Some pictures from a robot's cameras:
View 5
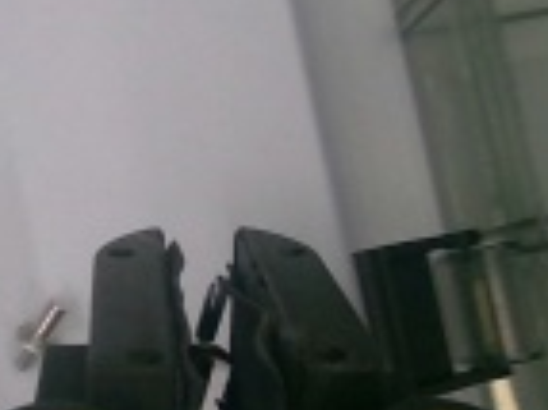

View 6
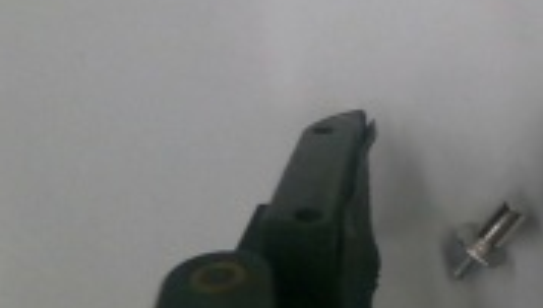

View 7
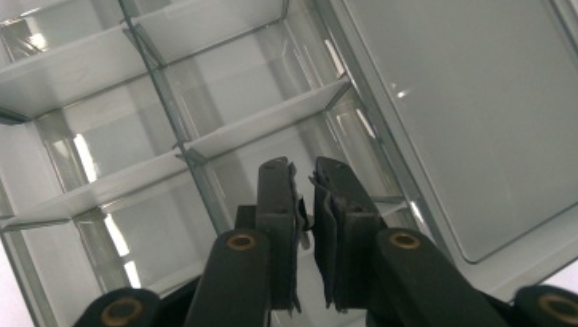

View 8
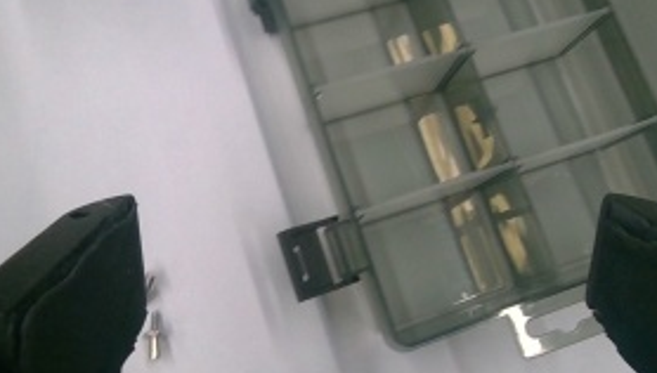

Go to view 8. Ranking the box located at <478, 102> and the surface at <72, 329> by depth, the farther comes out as the box located at <478, 102>.
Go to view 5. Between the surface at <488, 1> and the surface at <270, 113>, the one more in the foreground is the surface at <488, 1>.
